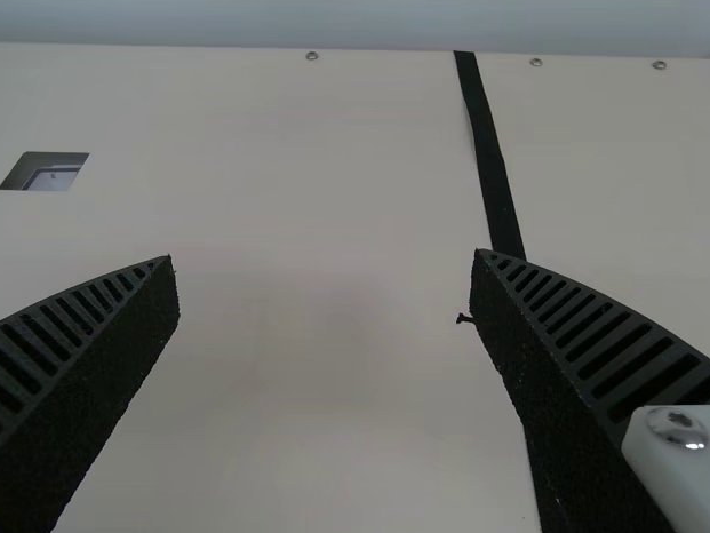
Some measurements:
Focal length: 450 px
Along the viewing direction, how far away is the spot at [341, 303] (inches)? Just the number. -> 12.1
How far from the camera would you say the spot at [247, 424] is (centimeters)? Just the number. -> 25.7
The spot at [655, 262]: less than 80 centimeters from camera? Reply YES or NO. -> YES
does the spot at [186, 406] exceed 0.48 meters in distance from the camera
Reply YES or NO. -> NO
